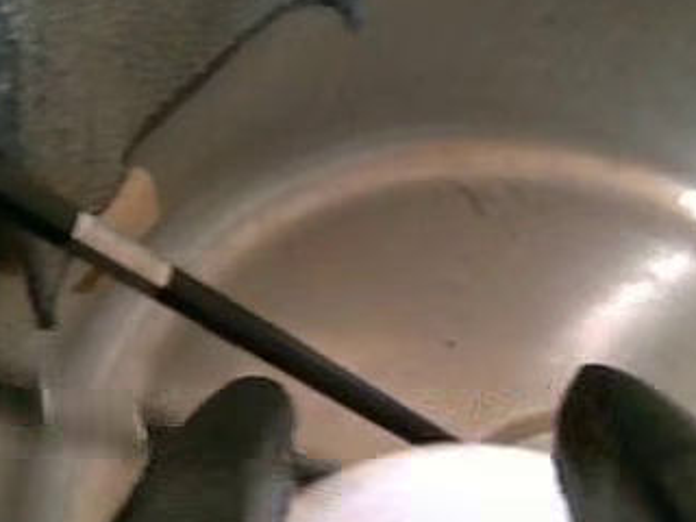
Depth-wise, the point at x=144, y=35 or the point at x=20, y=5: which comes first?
The point at x=20, y=5.

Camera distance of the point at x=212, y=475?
About 72 millimetres.

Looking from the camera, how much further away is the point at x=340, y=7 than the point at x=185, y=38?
About 42 millimetres.

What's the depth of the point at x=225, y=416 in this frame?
About 82 millimetres.

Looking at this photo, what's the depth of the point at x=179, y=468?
About 73 millimetres.

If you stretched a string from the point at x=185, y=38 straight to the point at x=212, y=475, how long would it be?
About 123 millimetres.

